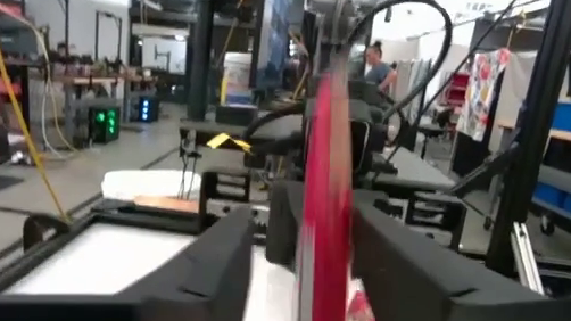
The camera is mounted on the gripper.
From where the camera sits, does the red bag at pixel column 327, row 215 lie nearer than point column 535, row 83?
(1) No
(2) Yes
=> 2
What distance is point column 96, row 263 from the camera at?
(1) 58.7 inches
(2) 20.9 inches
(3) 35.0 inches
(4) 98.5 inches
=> 2
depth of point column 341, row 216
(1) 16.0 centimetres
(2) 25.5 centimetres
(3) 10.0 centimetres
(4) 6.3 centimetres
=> 3
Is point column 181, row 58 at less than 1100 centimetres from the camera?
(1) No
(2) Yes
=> 2
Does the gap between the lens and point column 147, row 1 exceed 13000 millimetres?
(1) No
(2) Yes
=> 1
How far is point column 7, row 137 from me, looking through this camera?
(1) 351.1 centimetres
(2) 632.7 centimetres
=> 1
